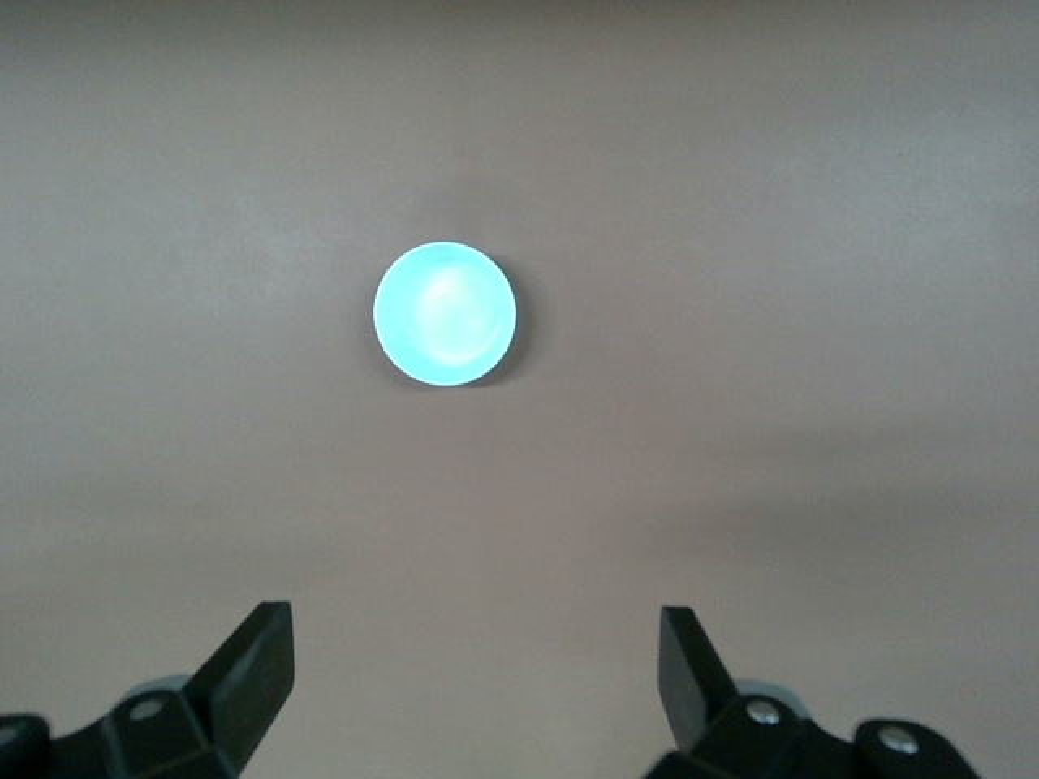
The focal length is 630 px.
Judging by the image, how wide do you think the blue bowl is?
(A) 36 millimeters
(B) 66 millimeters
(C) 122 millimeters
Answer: (C)
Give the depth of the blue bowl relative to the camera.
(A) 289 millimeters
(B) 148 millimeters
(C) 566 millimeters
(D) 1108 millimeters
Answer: (C)
